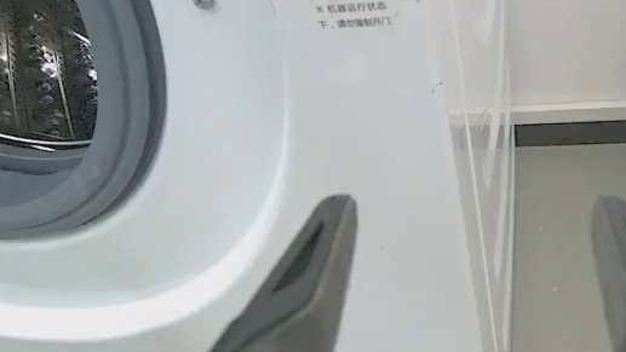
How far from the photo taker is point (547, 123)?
2.715 feet

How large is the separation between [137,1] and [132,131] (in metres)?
0.073

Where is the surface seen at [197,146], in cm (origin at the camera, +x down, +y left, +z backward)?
(-1.5, 5.9, -33.9)

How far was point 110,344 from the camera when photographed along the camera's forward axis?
1.485 ft

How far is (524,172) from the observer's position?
82.4 centimetres

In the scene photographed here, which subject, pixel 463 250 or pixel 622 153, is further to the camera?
pixel 622 153

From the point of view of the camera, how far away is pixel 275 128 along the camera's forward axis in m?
0.310

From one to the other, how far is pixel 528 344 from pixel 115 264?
0.413 metres

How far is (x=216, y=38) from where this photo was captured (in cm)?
29.0

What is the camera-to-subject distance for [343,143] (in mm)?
280

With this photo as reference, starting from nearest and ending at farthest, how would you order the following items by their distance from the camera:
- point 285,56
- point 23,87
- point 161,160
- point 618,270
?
point 618,270 < point 285,56 < point 161,160 < point 23,87

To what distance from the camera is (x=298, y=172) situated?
300mm

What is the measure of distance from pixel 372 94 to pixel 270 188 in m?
0.095

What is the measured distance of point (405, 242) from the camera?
1.024ft

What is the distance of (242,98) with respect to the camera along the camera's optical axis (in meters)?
0.307

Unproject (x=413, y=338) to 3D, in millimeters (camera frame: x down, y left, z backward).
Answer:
(101, -61, -364)

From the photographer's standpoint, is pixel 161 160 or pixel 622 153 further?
pixel 622 153

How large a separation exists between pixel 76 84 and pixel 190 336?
39.9 centimetres

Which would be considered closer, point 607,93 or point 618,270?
point 618,270

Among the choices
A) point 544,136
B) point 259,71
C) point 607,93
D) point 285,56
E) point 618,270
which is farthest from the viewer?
point 544,136

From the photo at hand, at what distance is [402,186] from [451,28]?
3.09 inches

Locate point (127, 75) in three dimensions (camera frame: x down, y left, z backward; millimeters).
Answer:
(-48, 87, -317)

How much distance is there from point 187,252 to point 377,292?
0.126 m
